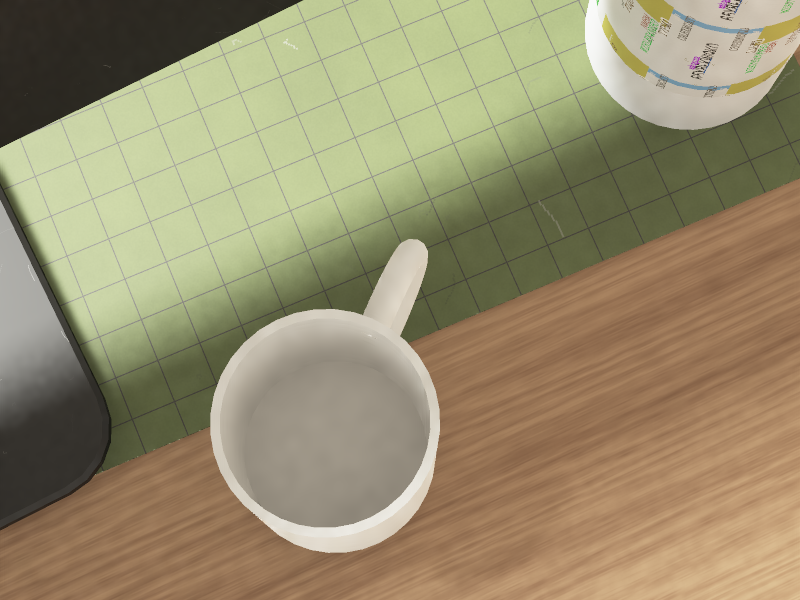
The mug at (332, 418) sits 64.2cm from the camera.
Going straight from the spot at pixel (690, 119) to the mug at (332, 418) covers 17.0cm.
The photo places the spot at pixel (605, 80) at a depth of 66.2cm.
